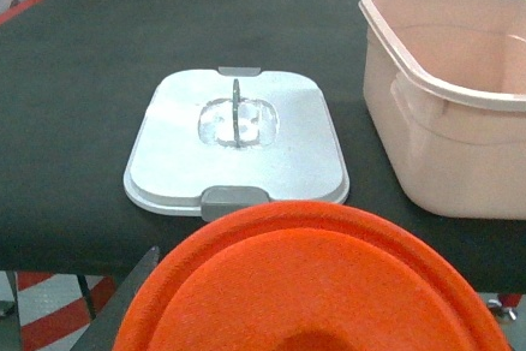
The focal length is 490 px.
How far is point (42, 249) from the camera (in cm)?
48.9
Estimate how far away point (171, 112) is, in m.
0.636
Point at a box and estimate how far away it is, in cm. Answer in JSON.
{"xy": [500, 119], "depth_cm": 38.4}
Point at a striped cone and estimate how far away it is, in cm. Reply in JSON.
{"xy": [53, 310], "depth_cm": 87.5}
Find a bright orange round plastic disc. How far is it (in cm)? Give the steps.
Position in the image: (302, 317)
Edges: (124, 319), (494, 319)
Size in pixels = 494 - 124 = 370 px
Real size: about 5.1 cm
Depth = focal length * real size / size in pixels = 490 * 5.1 / 370 = 6.8 cm
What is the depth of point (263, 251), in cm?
6.8
